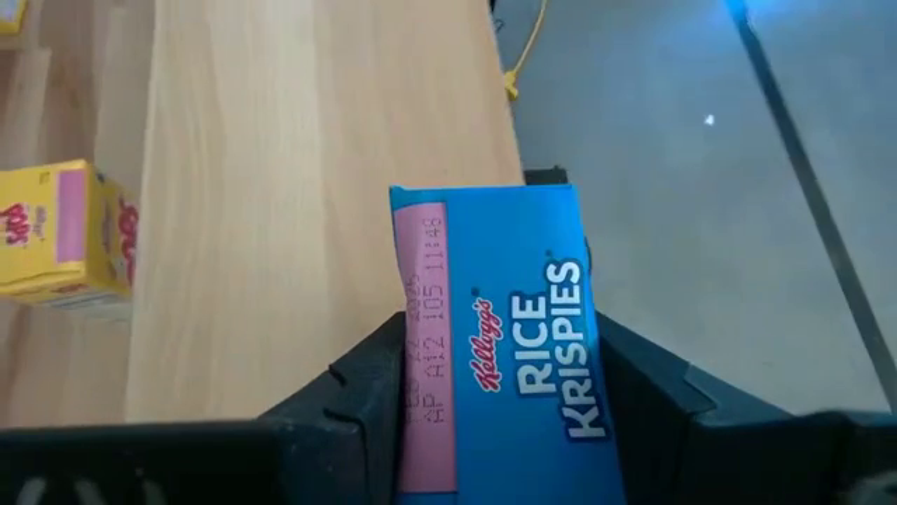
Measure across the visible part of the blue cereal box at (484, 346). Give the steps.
Real size ≈ 3.7 cm
Edge pixels: (407, 349), (597, 343)
Size in the image = √((597 − 407)² + (349 − 343)²) = 190 px
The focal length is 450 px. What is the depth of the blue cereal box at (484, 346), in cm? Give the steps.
Depth = focal length × real size / size in the image = 450 × 3.7 / 190 = 8.8 cm
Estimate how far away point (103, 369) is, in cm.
33.0
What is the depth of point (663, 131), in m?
1.517
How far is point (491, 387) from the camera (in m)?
0.084
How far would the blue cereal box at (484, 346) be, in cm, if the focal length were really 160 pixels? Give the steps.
Depth = focal length × real size / size in the image = 160 × 3.7 / 190 = 3.1 cm
